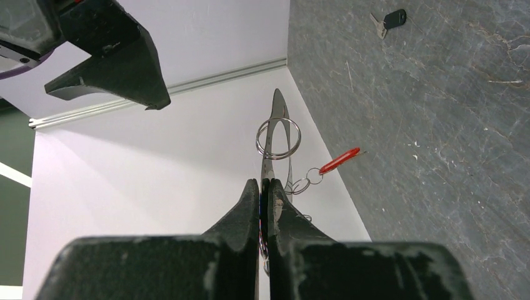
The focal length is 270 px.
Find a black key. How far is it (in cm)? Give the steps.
Location: (394, 20)
Edge pixels: (383, 24), (406, 15)
Span in the image = sqrt((406 - 383)^2 + (24 - 15)^2) = 25 px
Physical span ≈ 3.9 cm
Depth = focal length * physical span / span in the image = 270 * 3.9 / 25 = 42.1 cm
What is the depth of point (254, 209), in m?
0.100
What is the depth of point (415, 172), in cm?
46.3
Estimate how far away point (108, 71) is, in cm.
21.4
